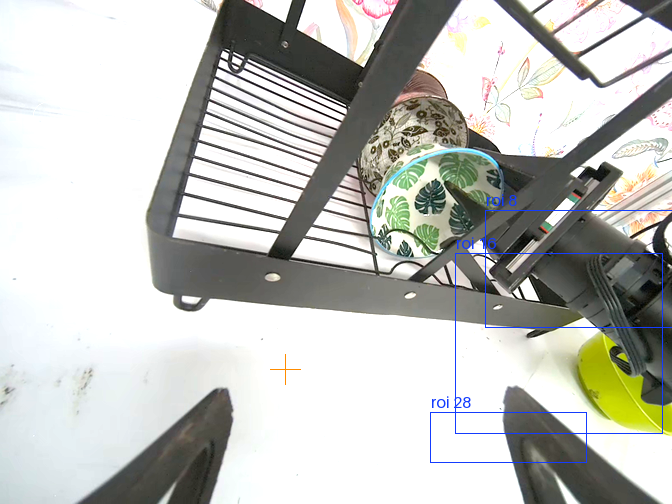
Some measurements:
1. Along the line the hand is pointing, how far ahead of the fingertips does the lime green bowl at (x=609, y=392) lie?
149 mm
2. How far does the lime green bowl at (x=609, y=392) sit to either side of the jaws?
273 mm to the right
